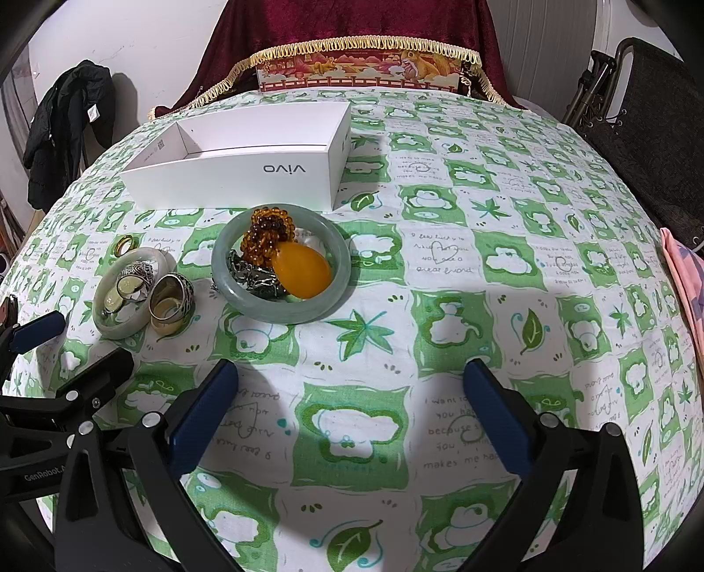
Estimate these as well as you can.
**At what distance from the camera does the point at (170, 298) appear?**
0.128 m.

**In this image, which is closer: the point at (339, 160) or the point at (185, 335)?**
The point at (185, 335).

**Measure the point at (531, 453) to the point at (339, 160), straight line.**
0.189 m.

**Can you tell me which is farther away, the point at (346, 204) or the point at (405, 390)?**
The point at (346, 204).

